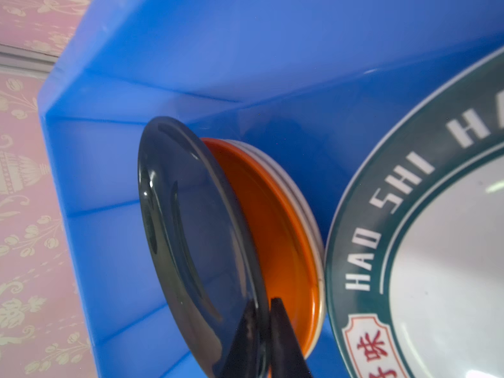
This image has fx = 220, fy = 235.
[request] How much does the wrist need to advance for the fingertips to be even with the black plate @ (185, 233)?
[reply] About 2.1 in, forward only.
[request] How far does the hand have to reach forward to get level with the orange plate @ (278, 226)?
[reply] Roughly 1.1 in.
[request] Left or right: where is the lettered-rim plate @ (451, 233) relative to the jaws?
[reply] Right, judging by the image.
[request] Is the orange plate @ (278, 226) left or right of the gripper, and by how much?
[reply] 0.4 in right.
[request] The black plate @ (185, 233), left or right of the fingertips, and how much?
[reply] Around 1.9 in left.
